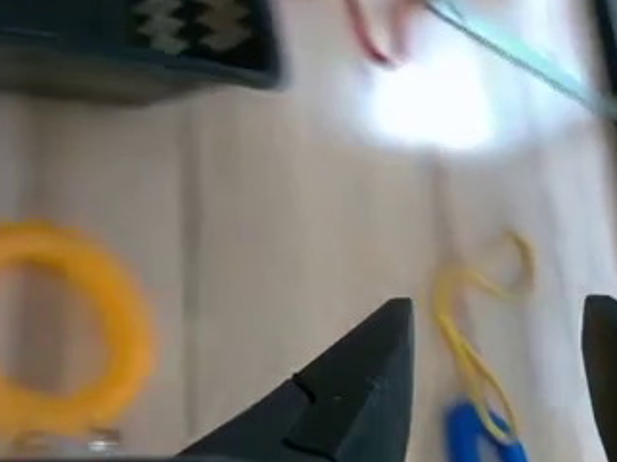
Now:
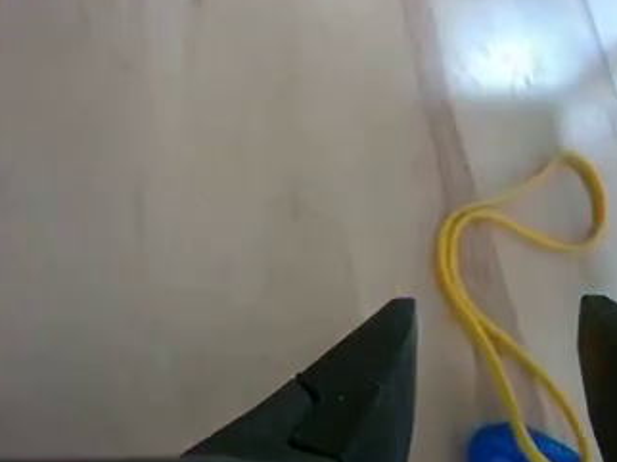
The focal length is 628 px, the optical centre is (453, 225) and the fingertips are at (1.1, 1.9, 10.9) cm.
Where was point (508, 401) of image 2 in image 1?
[474, 391]
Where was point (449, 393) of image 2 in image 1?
[436, 386]
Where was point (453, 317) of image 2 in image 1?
[443, 336]
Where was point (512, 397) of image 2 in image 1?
[476, 388]
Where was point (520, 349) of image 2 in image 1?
[479, 360]
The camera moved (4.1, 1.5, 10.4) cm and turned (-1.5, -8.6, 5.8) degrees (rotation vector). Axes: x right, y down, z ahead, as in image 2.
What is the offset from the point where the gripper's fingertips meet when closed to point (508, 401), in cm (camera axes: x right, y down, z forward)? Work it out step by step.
In image 1: (474, 391)
Lens distortion: small
Corrected for the turn = (474, 391) rotated by (1.5, 8.6, -5.8) degrees = (585, 369)
Shift in x = 585 - 508 = 77 px
Pixels from centre = 585 - 453 = 132 px
Depth = (focal length * move right - pixels from centre * move ahead) / shift = (628 * 4.1 - 132 * 10.4) / 77 = (2574.8 - 1372.8) / 77 = 1202 / 77 = 15.6 cm
Right of the camera = (x - centre x) * depth / focal length = (508 - 453) * 15.6 / 628 = 1.4 cm
Down from the camera = (y - centre y) * depth / focal length = (401 - 225) * 15.6 / 628 = 4.4 cm
Offset = (right, down, depth) - fingertips = (1.4, 4.4, 15.6) - (1.1, 1.9, 10.9) = (0.3, 2.5, 4.7) cm
Is that point where the fingertips would close? no
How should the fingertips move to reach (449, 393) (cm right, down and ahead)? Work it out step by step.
In image 1: (436, 386)
Lens distortion: small
Corrected for the turn = (436, 386) rotated by (1.5, 8.6, -5.8) degrees = (546, 366)
Shift in x = 546 - 449 = 97 px
Pixels from centre = 546 - 453 = 93 px
Depth = (focal length * move right - pixels from centre * move ahead) / shift = (628 * 4.1 - 93 * 10.4) / 97 = (2574.8 - 967.2) / 97 = 1607.6 / 97 = 16.6 cm
Right of the camera = (x - centre x) * depth / focal length = (449 - 453) * 16.6 / 628 = -0.1 cm
Down from the camera = (y - centre y) * depth / focal length = (393 - 225) * 16.6 / 628 = 4.4 cm
Offset = (right, down, depth) - fingertips = (-0.1, 4.4, 16.6) - (1.1, 1.9, 10.9) = (-1.2, 2.5, 5.7) cm
Is that point where the fingertips would close? no
